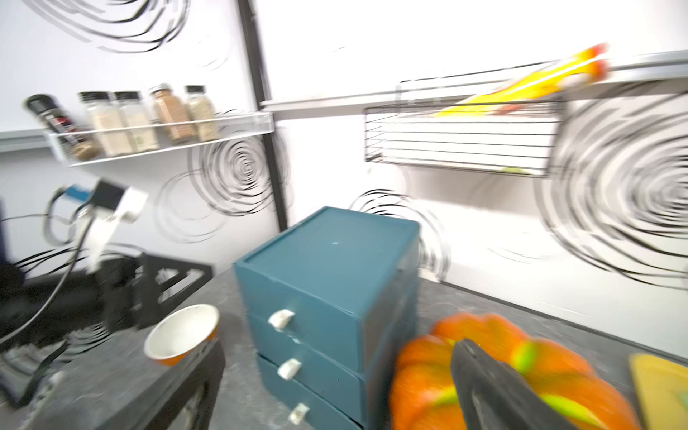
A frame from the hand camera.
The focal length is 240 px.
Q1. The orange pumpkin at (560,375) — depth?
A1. 0.241 m or so.

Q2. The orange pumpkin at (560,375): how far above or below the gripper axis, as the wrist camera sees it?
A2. Just 0.155 m down.

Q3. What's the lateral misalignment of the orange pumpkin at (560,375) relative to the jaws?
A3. Looks like 0.223 m right.

